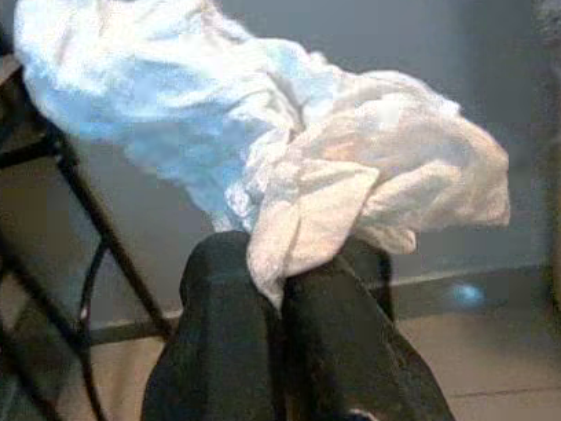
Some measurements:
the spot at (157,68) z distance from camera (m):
0.111
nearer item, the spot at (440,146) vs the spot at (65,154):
spot at (440,146)
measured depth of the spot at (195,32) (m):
0.115
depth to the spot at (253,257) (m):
0.075
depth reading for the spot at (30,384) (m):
0.704
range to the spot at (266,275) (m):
0.073
